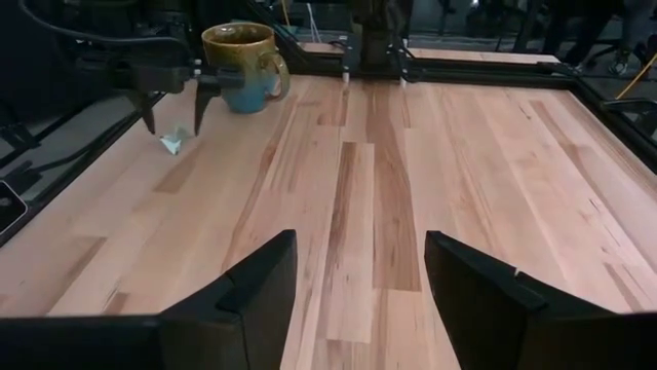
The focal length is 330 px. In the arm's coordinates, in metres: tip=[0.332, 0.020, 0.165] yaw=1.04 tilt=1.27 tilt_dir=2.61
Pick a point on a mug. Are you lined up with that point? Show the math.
Mug: pixel (240, 63)
Spot straight below the gripper: below the image
Offset right in the image ~ -0.137 m
Offset up in the image ~ 0.375 m
Image right, in the arm's axes = (cos(yaw), sin(yaw)) = (cos(1.04), sin(1.04)) = (0.506, 0.862)
Image up, in the arm's axes = (-sin(yaw), cos(yaw)) = (-0.862, 0.506)
Move = offset right * image right + offset up * image up = -0.137 * (0.506, 0.862) + 0.375 * (-0.862, 0.506) = (-0.393, 0.072) m
New position = tip + move = (0.332, 0.020) + (-0.393, 0.072) = (-0.061, 0.092) m
Length of the move = sqrt((-0.393)**2 + 0.072**2) = 0.400 m
Lined up (within 0.02 m)? 0.400 >= 0.02, so no
